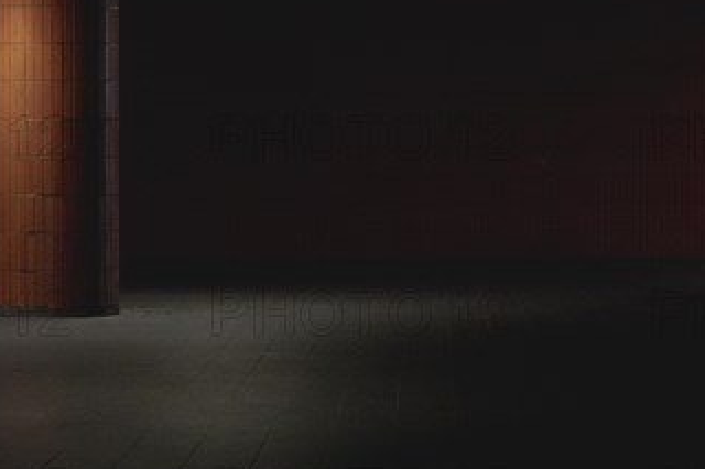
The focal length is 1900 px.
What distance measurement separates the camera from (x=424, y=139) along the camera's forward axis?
65.3 ft

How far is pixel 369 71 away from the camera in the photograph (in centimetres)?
1984

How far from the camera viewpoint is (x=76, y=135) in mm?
14197

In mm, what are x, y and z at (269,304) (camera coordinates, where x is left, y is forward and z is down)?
(639, 14808, 546)

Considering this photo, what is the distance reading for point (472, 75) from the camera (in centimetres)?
1986

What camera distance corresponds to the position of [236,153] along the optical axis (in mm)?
19972

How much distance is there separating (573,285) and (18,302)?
5027 mm

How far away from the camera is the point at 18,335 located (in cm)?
1267

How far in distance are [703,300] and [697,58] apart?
5343mm

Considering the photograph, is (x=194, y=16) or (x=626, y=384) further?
(x=194, y=16)

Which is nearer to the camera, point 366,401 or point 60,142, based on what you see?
point 366,401

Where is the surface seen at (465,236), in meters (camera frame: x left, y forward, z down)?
(-1.20, 20.04, 0.02)

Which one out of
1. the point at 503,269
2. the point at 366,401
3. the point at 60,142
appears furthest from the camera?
the point at 503,269

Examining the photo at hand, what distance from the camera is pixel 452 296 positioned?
15.6 meters

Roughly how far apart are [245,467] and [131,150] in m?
13.1

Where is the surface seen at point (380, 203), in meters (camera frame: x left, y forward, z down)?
(-0.29, 19.99, -0.32)

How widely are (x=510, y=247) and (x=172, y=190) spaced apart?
3.59m

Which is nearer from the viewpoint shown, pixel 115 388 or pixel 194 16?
pixel 115 388

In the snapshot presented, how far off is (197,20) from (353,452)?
1277 cm

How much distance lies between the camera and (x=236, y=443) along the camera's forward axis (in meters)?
7.78

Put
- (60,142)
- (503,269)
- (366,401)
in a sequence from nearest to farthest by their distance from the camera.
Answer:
(366,401) < (60,142) < (503,269)

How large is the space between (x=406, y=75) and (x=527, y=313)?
634cm

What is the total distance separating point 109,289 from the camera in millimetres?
14257
